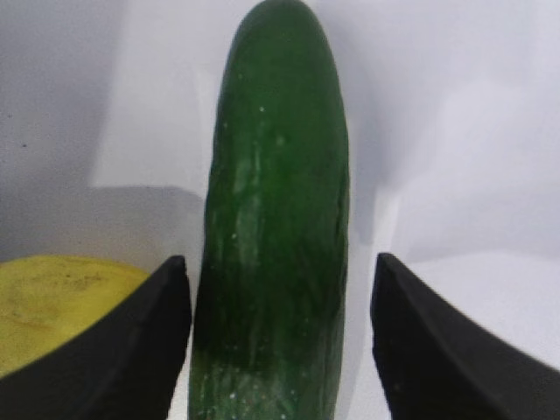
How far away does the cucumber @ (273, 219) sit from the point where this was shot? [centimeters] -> It's roughly 10.1 cm from the lens.
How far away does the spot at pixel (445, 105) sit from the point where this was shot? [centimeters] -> It's roughly 13.0 cm from the lens.
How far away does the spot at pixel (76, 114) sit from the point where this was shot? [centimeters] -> It's roughly 15.1 cm from the lens.
